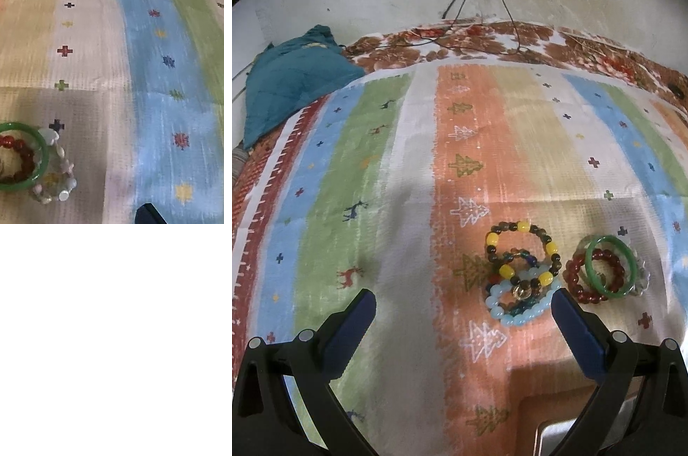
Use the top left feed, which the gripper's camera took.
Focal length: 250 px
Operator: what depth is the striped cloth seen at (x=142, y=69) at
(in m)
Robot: 0.322 metres
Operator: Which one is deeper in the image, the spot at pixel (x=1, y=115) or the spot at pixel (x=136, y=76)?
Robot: the spot at pixel (x=136, y=76)
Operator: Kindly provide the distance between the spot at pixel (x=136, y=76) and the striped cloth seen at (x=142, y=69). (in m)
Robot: 0.016 metres
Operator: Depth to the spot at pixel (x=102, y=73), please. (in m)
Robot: 0.307 metres
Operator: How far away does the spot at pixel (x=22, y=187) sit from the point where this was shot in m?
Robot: 0.212 metres
